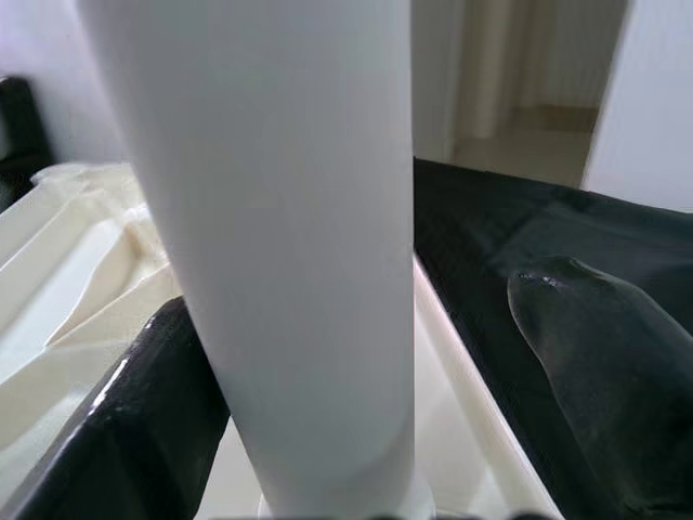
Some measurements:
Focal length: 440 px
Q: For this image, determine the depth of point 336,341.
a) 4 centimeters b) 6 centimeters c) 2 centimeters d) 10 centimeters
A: b
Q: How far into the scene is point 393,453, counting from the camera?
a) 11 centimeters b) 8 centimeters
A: b
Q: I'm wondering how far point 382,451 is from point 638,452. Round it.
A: 4 centimeters
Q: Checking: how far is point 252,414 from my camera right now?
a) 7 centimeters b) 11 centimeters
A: a
